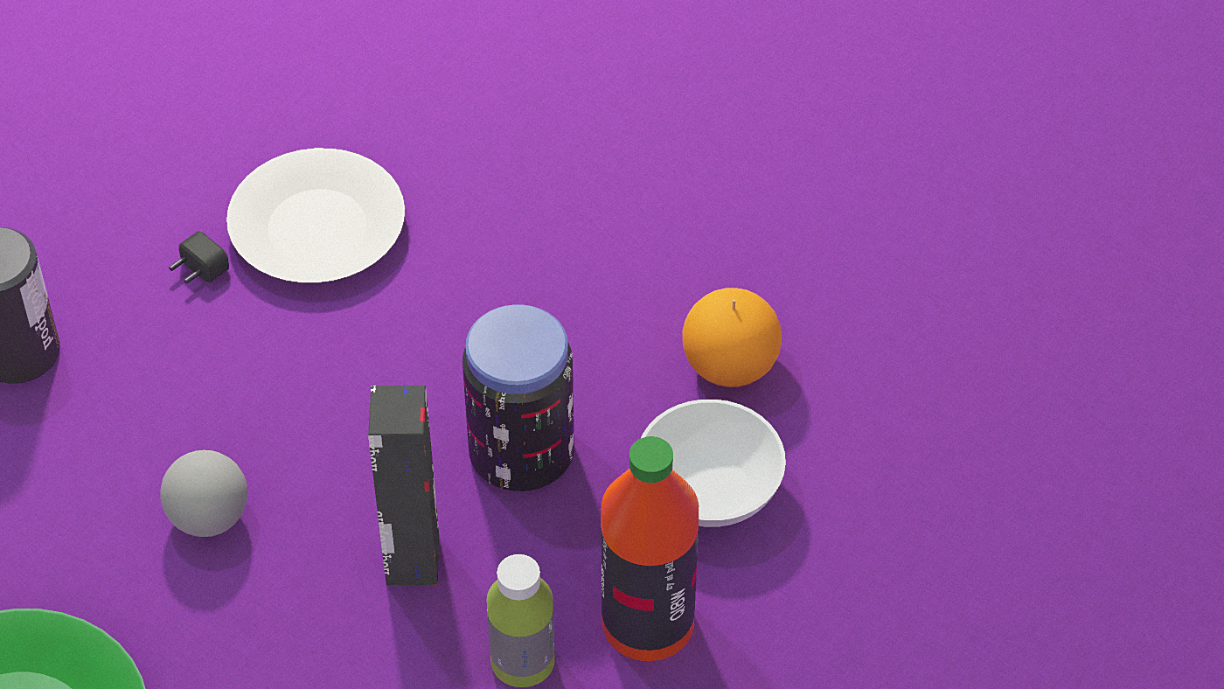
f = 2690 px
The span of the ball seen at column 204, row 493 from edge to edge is 0.06 m.
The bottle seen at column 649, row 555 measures 0.07 m across.
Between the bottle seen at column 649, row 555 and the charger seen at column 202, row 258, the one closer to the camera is the bottle.
